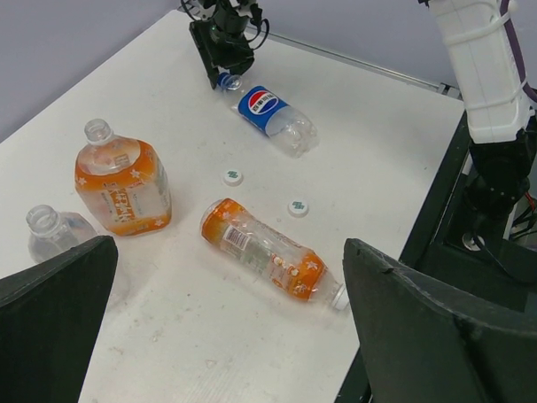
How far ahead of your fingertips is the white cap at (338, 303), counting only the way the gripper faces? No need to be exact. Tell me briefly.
0.12 m from the fingertips.
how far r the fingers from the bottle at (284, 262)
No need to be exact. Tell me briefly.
0.34 m from the fingertips.
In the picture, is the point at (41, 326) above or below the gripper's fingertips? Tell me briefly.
The point at (41, 326) appears below the gripper's fingertips in the picture.
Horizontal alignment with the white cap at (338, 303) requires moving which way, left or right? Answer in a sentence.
It's right for the white cap at (338, 303).
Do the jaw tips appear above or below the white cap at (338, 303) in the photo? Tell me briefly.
In the photo, the jaw tips are above the white cap at (338, 303).
